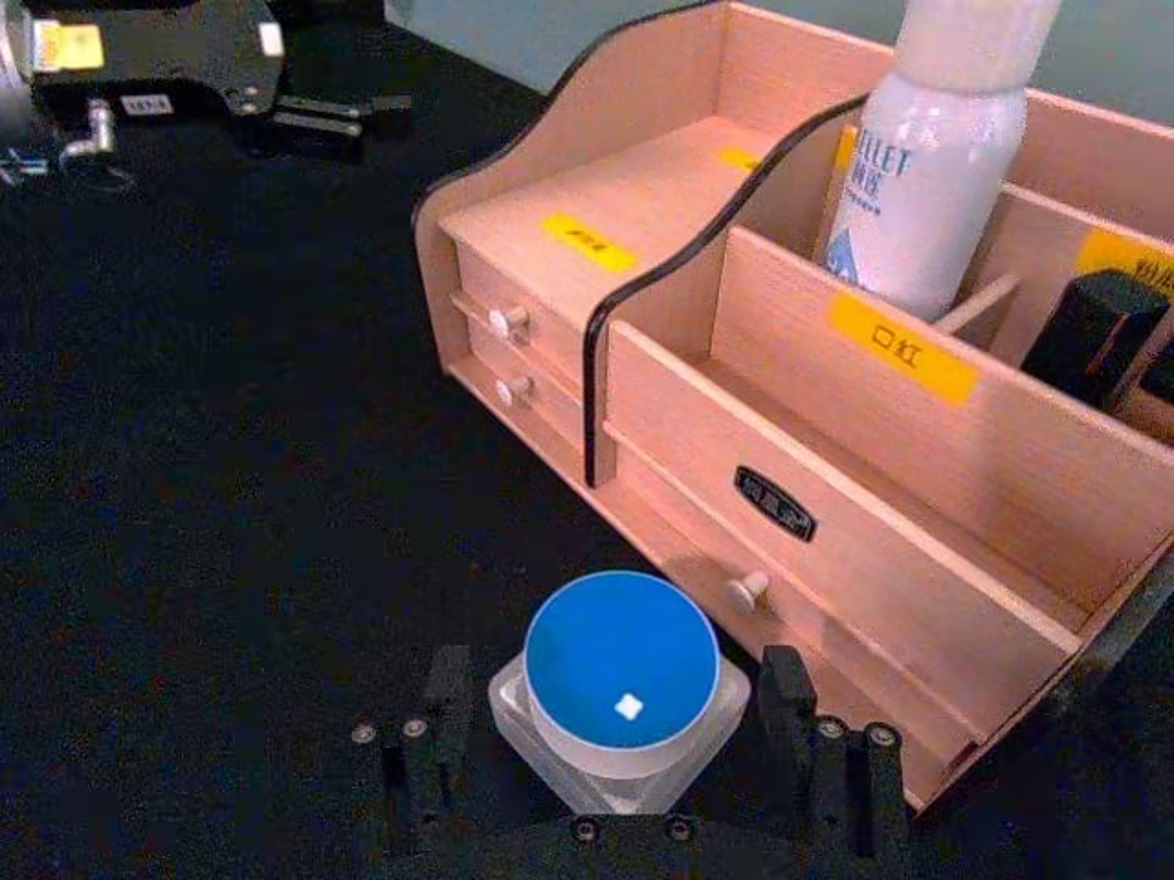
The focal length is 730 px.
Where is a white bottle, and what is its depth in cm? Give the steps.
Position in the image: (943, 123)
Endpoints: (867, 108), (1007, 166)
Span in the image = sqrt((1007 - 867)^2 + (166 - 108)^2) = 152 px
Physical span ≈ 4.2 cm
Distance = focal length * physical span / span in the image = 730 * 4.2 / 152 = 20.2 cm
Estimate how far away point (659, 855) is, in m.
0.10
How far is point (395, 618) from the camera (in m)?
0.27
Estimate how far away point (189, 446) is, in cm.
32.9
